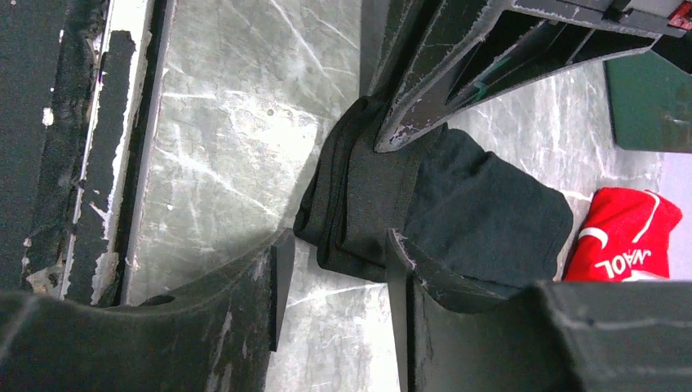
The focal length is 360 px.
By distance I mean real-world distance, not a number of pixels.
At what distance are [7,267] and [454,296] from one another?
12.2cm

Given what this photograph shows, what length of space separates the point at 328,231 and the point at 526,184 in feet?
0.52

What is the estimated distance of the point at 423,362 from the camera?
0.08 m

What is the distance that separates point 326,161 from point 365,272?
5.6 centimetres

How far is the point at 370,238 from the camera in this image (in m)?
0.16

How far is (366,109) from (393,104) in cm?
2.0

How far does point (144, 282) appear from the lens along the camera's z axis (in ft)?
0.40

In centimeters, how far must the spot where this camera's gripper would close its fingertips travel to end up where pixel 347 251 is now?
1.3

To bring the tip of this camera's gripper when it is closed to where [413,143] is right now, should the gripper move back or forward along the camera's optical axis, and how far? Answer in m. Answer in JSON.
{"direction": "forward", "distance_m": 0.030}

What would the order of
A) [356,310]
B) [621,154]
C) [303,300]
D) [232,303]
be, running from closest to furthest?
[232,303] → [303,300] → [356,310] → [621,154]

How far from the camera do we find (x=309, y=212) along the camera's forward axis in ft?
0.50

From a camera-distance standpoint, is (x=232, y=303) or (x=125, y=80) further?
(x=125, y=80)

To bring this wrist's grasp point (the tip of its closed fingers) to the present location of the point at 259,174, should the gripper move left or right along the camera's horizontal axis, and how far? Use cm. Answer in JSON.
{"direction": "left", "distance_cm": 3.2}

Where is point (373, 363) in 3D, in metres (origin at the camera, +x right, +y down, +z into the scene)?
(0.012, 0.093, 0.194)

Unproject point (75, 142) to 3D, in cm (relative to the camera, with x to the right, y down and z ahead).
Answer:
(-8.4, -1.6, 10.6)

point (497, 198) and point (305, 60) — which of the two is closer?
point (305, 60)

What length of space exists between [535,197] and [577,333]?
246mm

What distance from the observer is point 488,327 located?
4.6cm

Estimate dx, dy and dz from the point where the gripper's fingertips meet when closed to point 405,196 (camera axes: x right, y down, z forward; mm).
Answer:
(32, -18, 26)

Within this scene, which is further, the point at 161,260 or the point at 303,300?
the point at 303,300

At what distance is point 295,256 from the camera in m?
0.16

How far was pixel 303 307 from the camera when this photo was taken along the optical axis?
0.16 m

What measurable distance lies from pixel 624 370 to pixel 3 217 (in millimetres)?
138

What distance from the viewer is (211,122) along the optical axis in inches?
5.14

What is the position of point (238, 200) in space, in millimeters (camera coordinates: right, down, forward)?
(-45, 2, 140)

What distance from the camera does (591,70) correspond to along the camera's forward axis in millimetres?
347

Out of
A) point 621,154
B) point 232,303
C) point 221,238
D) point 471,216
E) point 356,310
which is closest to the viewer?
point 232,303
